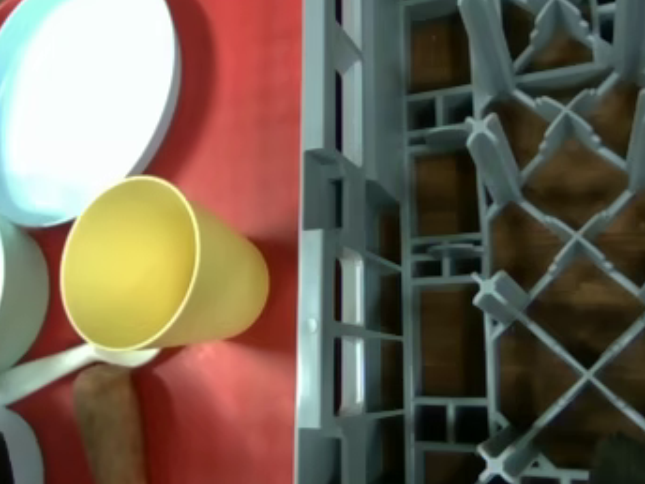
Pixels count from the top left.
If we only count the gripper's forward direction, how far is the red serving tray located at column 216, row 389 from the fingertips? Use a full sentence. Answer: Depth-wise, along the approach, the red serving tray lies in front of the fingers by 0.188 metres.
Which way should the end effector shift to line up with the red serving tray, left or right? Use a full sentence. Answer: To center on the red serving tray, the arm must translate left.
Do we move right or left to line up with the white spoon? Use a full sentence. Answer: With respect to the fingers, the white spoon is located on the left.
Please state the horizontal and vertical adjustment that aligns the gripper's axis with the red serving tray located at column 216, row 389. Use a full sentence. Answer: The in-plane displacement from the gripper axis to the red serving tray located at column 216, row 389 amounts to 0.045 metres to the left and 0.137 metres down.
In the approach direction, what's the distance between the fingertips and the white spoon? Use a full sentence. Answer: Only counting the approach direction, the white spoon is forward of the fingertip plane by 0.231 metres.
